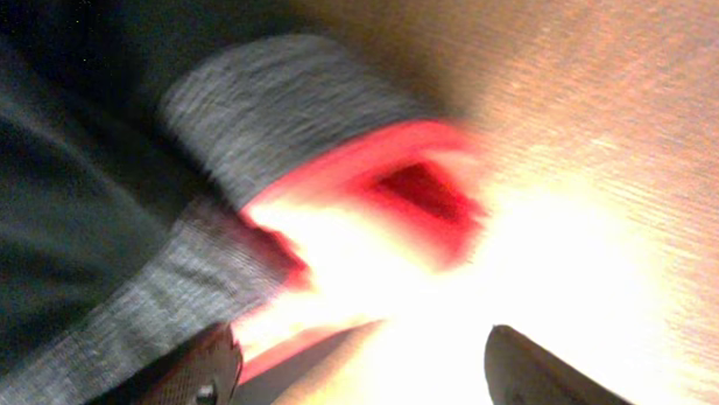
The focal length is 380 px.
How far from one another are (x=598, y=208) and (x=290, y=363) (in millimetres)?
143

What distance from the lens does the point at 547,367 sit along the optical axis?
0.068 meters

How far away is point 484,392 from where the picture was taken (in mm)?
169

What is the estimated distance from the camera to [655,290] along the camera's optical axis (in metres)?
0.139

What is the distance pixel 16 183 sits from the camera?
14.3cm

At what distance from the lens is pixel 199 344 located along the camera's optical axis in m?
0.077

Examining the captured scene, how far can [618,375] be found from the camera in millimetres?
155

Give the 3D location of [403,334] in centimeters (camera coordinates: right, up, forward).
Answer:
(1.9, -5.8, 16.5)

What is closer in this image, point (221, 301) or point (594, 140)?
point (594, 140)

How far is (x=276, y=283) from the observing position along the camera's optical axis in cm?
14.3

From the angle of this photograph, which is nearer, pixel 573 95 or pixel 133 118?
pixel 573 95

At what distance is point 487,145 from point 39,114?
0.529 feet

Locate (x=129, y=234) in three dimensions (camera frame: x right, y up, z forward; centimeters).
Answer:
(-8.9, -1.2, 14.6)

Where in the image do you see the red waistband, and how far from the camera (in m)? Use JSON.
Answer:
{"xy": [424, 197], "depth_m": 0.127}

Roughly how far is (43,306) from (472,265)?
176 mm

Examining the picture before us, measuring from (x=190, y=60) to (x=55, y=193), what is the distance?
0.247 feet

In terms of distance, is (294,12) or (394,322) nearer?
(294,12)

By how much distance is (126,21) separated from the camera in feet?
0.446
